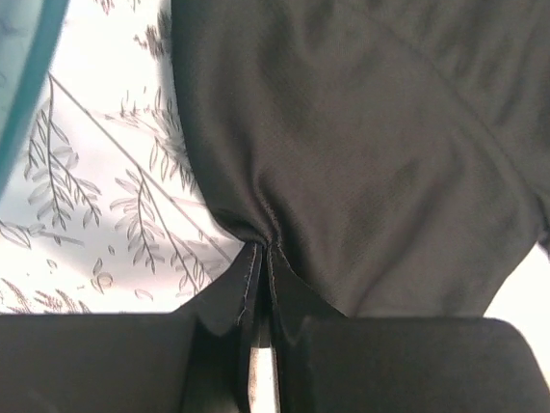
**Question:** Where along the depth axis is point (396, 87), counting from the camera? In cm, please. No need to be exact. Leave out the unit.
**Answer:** 14

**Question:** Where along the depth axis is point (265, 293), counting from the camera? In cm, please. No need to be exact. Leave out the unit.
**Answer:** 10

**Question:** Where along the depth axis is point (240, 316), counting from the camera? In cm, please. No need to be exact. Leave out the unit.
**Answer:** 8

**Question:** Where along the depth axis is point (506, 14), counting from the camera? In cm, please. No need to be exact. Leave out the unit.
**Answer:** 13

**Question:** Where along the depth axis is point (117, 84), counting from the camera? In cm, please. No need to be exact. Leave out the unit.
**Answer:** 12

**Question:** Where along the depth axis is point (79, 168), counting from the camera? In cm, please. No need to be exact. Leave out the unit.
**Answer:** 13

